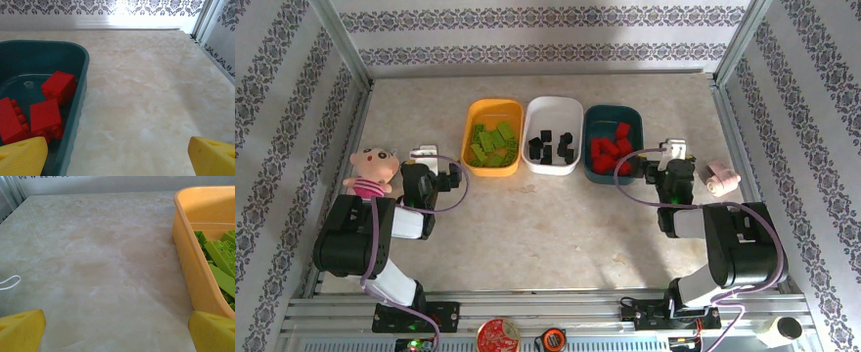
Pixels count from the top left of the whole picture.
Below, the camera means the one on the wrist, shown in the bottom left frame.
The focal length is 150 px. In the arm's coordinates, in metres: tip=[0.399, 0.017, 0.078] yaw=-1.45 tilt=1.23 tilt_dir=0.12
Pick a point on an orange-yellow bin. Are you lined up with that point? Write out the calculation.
Orange-yellow bin: pixel (187, 260)
Spot straight below the gripper: (117, 346)
Offset right in the picture ≈ 0.083 m
Offset up in the picture ≈ 0.080 m
Picture right, in the arm's axes = (cos(yaw), sin(yaw)) = (cos(-1.45), sin(-1.45)) = (0.121, -0.993)
Picture up, in the arm's axes = (-sin(yaw), cos(yaw)) = (0.993, 0.121)
Move = offset right × picture right + offset up × picture up = 0.083 × (0.121, -0.993) + 0.080 × (0.993, 0.121) = (0.089, -0.073) m
New position = tip + move = (0.399, 0.017) + (0.089, -0.073) = (0.488, -0.056) m
Length of the move = √(0.089² + (-0.073)²) = 0.115 m
Lined up (within 0.02 m)? 0.115 ≥ 0.02, so no
